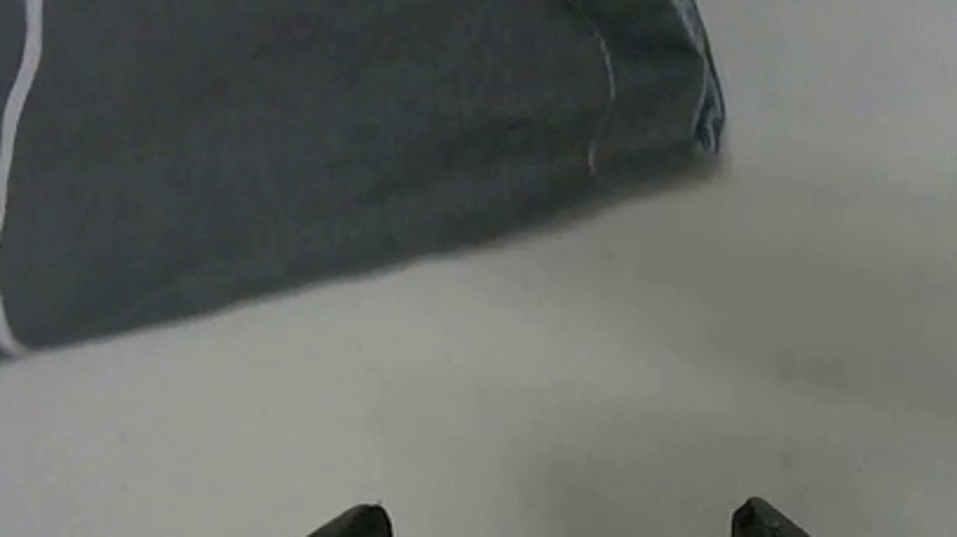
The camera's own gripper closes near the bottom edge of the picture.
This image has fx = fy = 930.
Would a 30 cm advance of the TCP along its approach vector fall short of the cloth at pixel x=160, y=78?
No
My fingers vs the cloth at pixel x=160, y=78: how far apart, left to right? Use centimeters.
10.2 cm to the left
